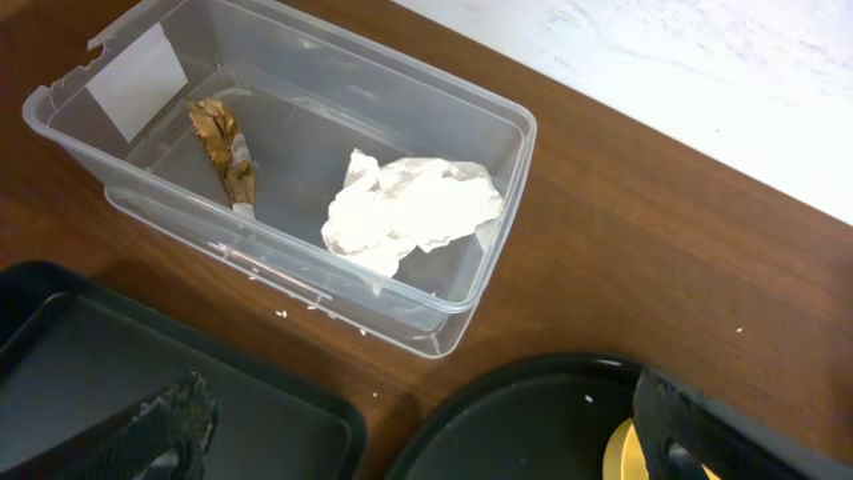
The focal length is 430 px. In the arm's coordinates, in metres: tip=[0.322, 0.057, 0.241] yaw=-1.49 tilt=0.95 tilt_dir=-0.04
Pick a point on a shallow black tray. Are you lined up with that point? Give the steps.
Shallow black tray: pixel (93, 351)
Spot straight below the gripper: (367, 443)
Offset right in the picture ≈ -0.200 m
Offset up in the picture ≈ 0.056 m
Picture right, in the arm's axes = (cos(yaw), sin(yaw)) = (cos(-1.49), sin(-1.49)) = (0.081, -0.997)
Picture up, in the arm's axes = (-sin(yaw), cos(yaw)) = (0.997, 0.081)
Move = offset right · picture right + offset up · picture up = -0.200 · (0.081, -0.997) + 0.056 · (0.997, 0.081) = (0.040, 0.204) m
Target = tip + move = (0.322, 0.057) + (0.040, 0.204) = (0.362, 0.261) m
Distance to move = √(0.040² + 0.204²) = 0.208 m
Lined up (within 0.02 m)? 0.208 ≥ 0.02, so no
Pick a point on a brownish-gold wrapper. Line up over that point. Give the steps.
Brownish-gold wrapper: pixel (215, 122)
Spot straight below the gripper: (367, 443)
Offset right in the picture ≈ -0.156 m
Offset up in the picture ≈ 0.258 m
Picture right, in the arm's axes = (cos(yaw), sin(yaw)) = (cos(-1.49), sin(-1.49)) = (0.081, -0.997)
Picture up, in the arm's axes = (-sin(yaw), cos(yaw)) = (0.997, 0.081)
Move = offset right · picture right + offset up · picture up = -0.156 · (0.081, -0.997) + 0.258 · (0.997, 0.081) = (0.245, 0.176) m
Target = tip + move = (0.322, 0.057) + (0.245, 0.176) = (0.567, 0.233) m
Distance to move = √(0.245² + 0.176²) = 0.302 m
Already lined up (within 0.02 m)? 0.302 ≥ 0.02, so no
